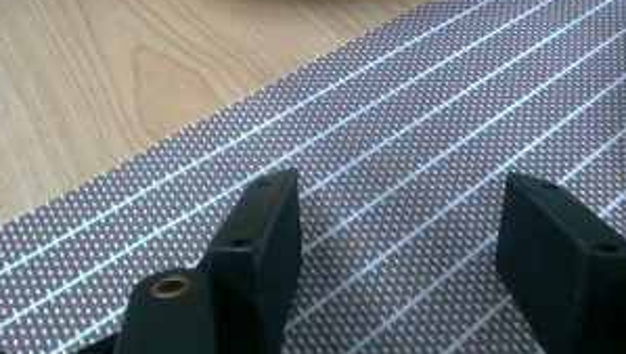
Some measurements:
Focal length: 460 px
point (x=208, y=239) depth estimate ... 0.11 meters.
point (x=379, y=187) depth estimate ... 0.12 meters.
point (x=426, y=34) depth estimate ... 0.15 meters.
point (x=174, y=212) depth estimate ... 0.12 meters.
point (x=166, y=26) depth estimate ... 0.16 meters.
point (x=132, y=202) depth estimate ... 0.12 meters.
